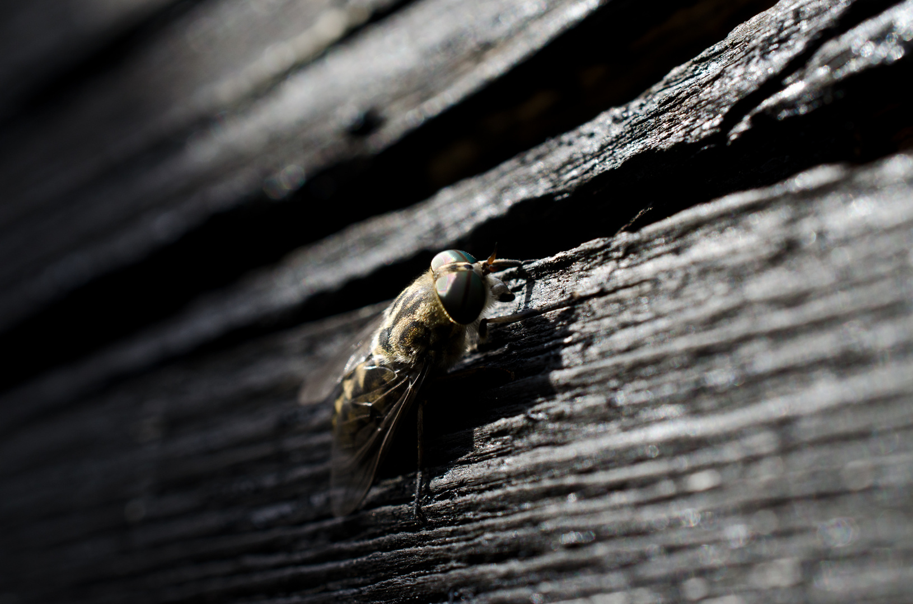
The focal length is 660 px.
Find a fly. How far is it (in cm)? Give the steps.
Location: (405, 365)
Edges: (332, 511), (473, 257)
Apparent size = sqrt((473 - 332)**2 + (511 - 257)**2) = 291 px
Actual size ~ 1.8 cm
Depth = focal length * actual size / apparent size = 660 * 1.8 / 291 = 4.1 cm
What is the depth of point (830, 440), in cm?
2.2
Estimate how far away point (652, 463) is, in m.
0.025
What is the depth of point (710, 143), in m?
0.028
